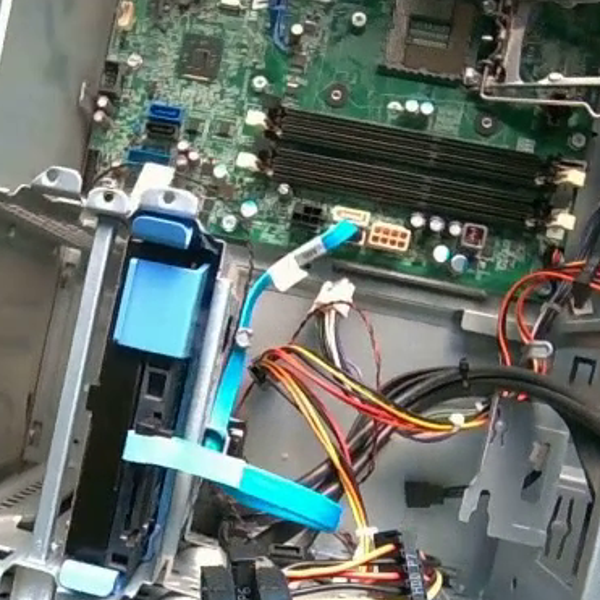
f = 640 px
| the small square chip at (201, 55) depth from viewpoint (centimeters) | 32.6 |
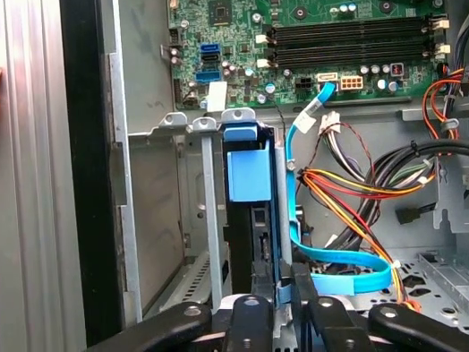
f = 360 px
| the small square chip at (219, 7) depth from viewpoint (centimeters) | 32.2 |
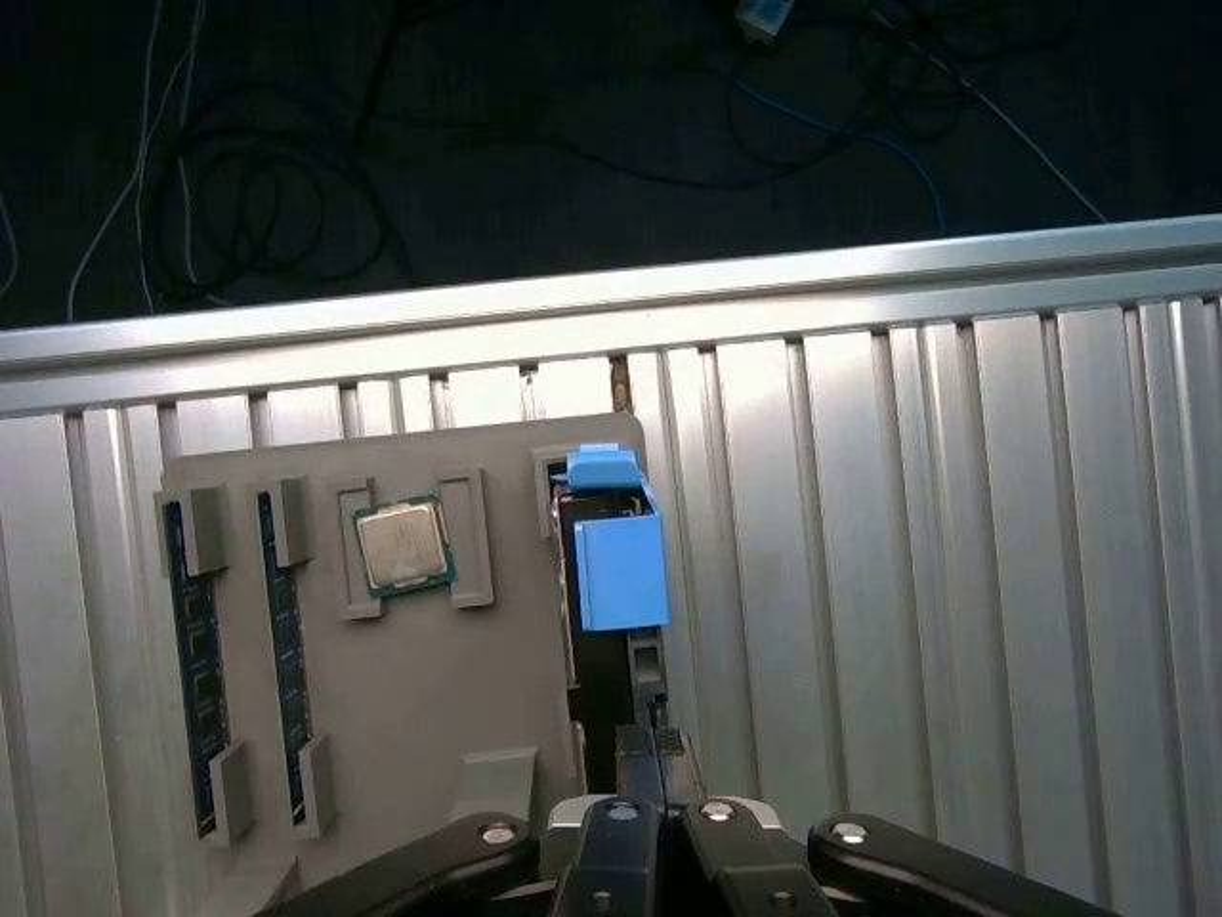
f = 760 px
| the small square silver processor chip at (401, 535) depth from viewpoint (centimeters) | 31.3 |
